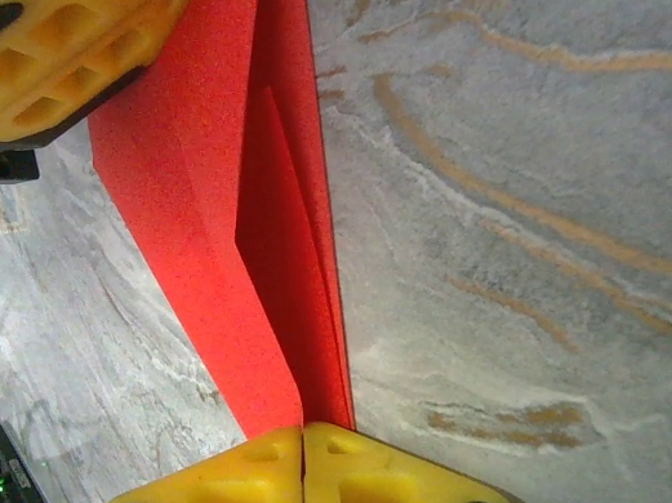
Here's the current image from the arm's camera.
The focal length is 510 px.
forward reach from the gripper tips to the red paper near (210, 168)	3.3 cm.
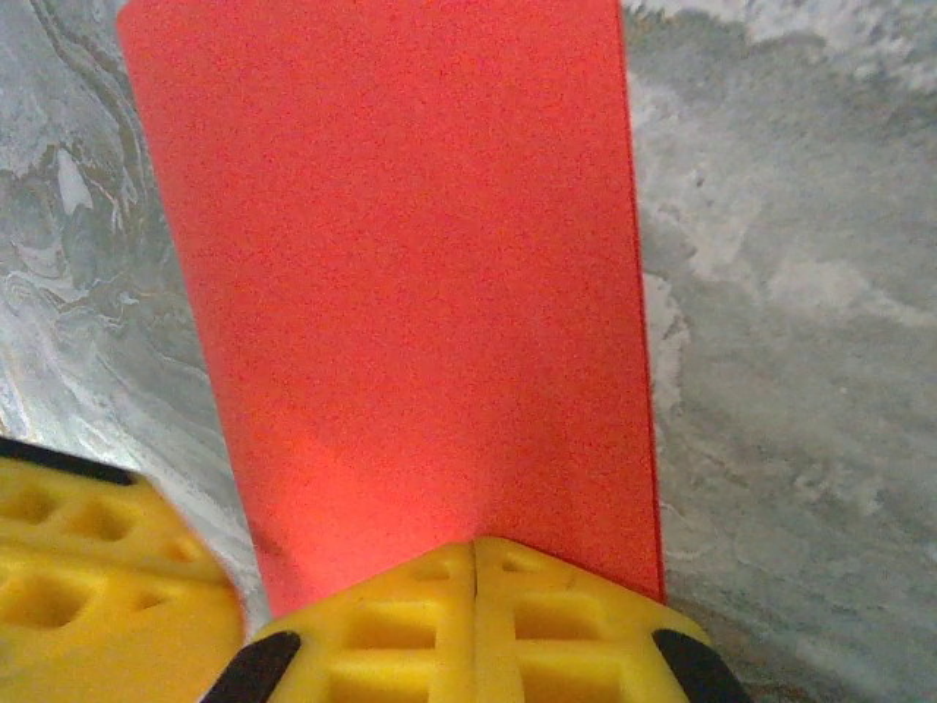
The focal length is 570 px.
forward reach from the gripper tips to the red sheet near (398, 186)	1.8 cm.
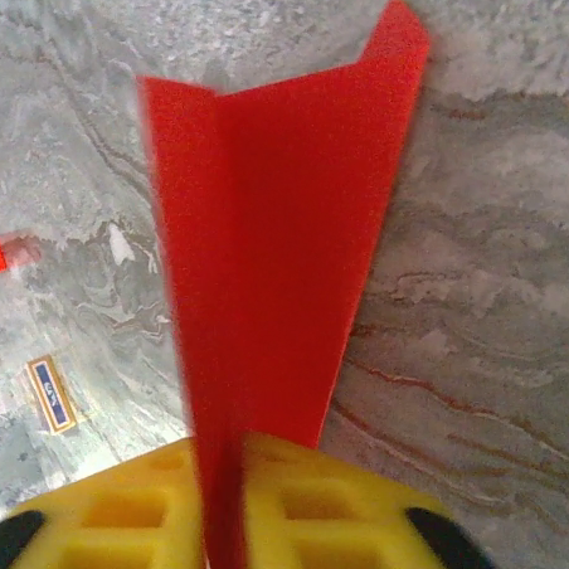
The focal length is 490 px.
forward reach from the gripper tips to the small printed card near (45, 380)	24.0 cm.
